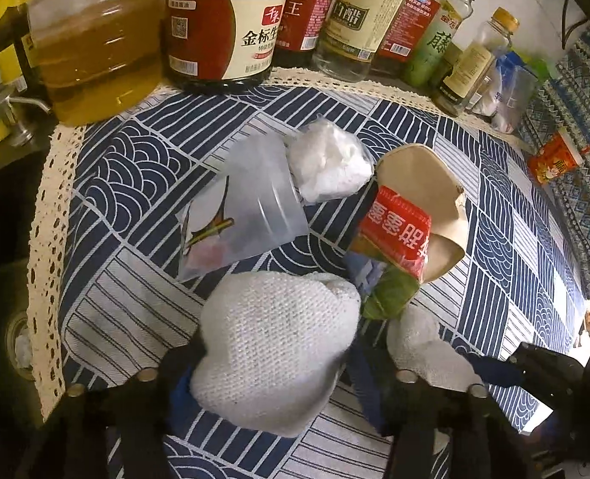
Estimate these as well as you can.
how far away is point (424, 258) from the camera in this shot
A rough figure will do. Looking through the camera, point (424, 258) is about 12 centimetres away.
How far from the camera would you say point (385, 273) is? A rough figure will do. The image puts point (385, 273) at a depth of 13 centimetres.
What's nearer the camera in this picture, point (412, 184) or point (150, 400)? Between point (412, 184) and point (150, 400), the one that comes first in depth is point (150, 400).
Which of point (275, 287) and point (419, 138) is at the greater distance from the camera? Checking point (275, 287) against point (419, 138), the farther from the camera turns out to be point (419, 138).
